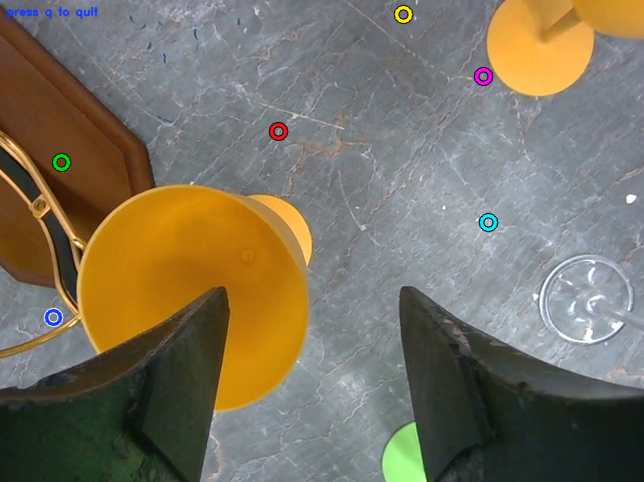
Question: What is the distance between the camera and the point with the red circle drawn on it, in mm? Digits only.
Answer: 304

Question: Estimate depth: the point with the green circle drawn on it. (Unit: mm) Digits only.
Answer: 293

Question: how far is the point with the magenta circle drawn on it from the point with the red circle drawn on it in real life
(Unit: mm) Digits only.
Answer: 150

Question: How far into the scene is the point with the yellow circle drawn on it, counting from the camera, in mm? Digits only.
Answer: 294

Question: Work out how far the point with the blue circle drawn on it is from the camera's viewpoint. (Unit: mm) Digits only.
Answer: 322

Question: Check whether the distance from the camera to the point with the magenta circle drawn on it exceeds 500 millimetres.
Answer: No

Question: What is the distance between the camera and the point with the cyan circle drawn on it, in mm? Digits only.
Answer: 311

